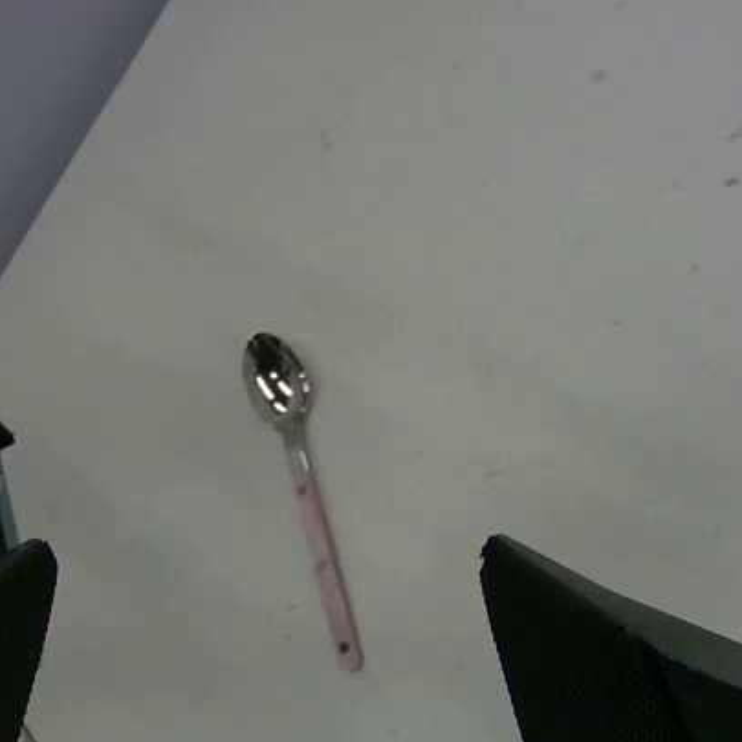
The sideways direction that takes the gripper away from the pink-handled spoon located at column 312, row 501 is left.
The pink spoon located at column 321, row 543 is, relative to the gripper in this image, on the right.
